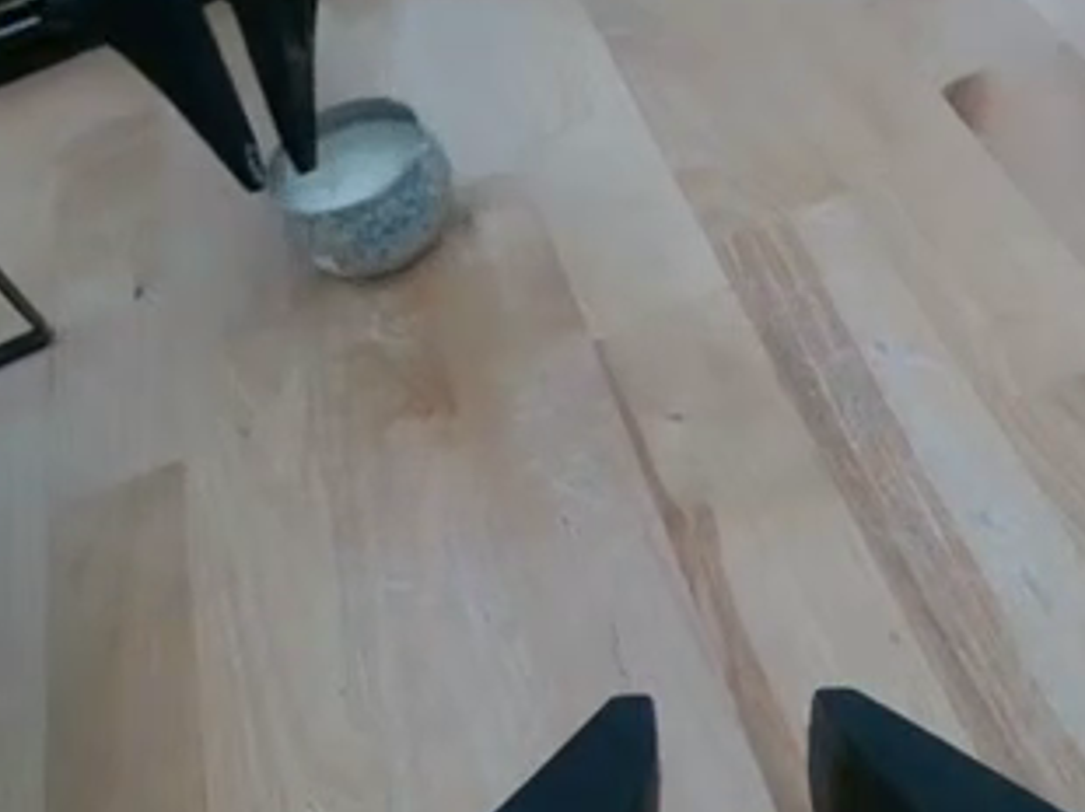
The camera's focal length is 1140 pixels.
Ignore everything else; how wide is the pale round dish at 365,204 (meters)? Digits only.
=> 0.06
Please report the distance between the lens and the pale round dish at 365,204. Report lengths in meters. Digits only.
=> 0.38
